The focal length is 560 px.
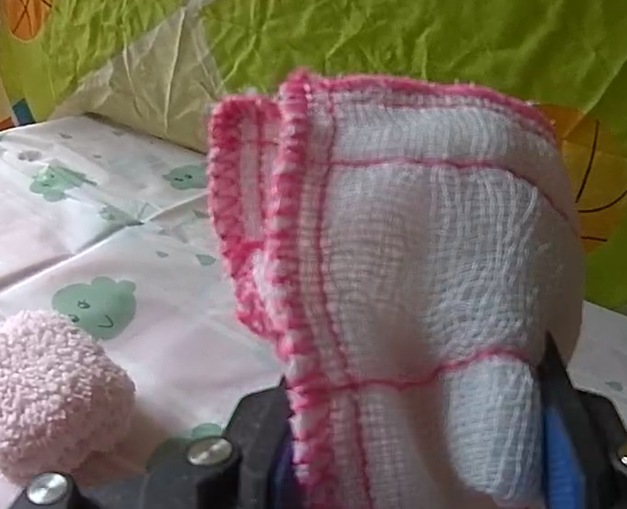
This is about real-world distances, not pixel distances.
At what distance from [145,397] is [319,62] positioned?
288 mm

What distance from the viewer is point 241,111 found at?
12.2 centimetres

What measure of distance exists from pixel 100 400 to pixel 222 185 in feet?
0.404

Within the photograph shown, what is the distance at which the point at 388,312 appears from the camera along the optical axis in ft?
0.328

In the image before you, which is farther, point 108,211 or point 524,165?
point 108,211

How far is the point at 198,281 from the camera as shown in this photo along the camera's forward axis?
341 mm

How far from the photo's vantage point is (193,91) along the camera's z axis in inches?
18.73

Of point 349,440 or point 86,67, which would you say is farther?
point 86,67

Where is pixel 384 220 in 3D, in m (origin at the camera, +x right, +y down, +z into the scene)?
(0.013, -0.006, 0.106)

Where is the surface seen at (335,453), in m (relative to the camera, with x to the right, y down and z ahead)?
(0.003, 0.033, 0.088)

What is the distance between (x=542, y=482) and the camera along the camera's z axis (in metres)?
0.090

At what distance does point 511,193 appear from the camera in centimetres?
10.9

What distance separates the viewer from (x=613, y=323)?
41.0 cm

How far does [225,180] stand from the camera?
0.372 ft

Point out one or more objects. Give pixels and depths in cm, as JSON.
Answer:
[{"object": "cloth", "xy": [414, 313], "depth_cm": 10.1}]

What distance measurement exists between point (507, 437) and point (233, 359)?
0.209m

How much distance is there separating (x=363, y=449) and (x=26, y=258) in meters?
0.287

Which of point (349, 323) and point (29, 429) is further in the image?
point (29, 429)
